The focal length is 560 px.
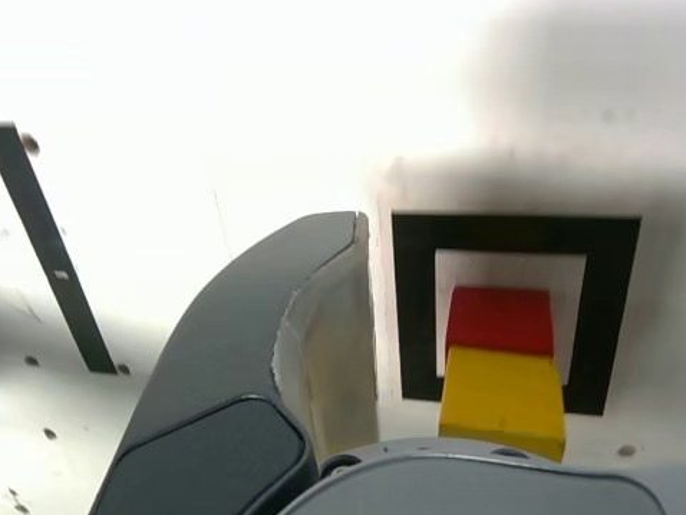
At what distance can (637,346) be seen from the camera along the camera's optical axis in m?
0.239

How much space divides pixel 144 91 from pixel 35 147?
0.226ft

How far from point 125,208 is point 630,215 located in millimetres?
221

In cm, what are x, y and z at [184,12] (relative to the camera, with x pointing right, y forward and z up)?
(-6.0, 21.5, 9.3)

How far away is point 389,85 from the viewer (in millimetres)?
209

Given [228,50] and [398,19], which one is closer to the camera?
[398,19]

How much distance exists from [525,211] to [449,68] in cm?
6.4

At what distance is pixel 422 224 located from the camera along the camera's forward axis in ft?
0.770

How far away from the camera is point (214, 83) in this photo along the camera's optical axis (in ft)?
0.742

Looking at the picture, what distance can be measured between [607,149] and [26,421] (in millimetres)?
388

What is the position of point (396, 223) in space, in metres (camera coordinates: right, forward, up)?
(0.023, 0.237, 0.014)

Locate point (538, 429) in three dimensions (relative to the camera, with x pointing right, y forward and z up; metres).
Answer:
(0.063, 0.176, -0.055)

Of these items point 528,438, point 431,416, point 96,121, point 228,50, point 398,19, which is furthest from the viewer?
point 431,416

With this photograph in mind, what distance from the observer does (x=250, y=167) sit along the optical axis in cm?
24.1

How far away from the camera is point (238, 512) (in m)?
0.062

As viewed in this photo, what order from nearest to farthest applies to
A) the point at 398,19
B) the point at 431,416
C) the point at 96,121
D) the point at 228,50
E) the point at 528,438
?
1. the point at 528,438
2. the point at 398,19
3. the point at 228,50
4. the point at 96,121
5. the point at 431,416

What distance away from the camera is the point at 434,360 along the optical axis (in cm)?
26.9

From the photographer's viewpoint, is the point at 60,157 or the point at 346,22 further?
the point at 60,157

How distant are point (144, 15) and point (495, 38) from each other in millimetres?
133

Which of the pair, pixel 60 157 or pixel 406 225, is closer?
pixel 406 225

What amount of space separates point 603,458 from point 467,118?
0.189m

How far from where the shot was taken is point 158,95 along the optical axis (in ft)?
0.770

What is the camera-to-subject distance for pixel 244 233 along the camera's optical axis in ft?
0.848
